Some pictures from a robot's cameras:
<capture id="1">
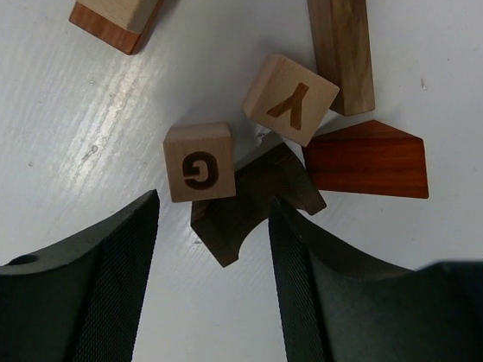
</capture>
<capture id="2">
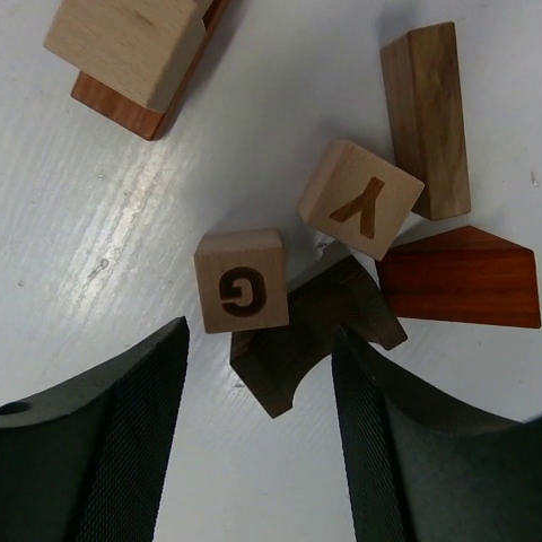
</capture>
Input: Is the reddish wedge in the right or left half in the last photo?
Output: right
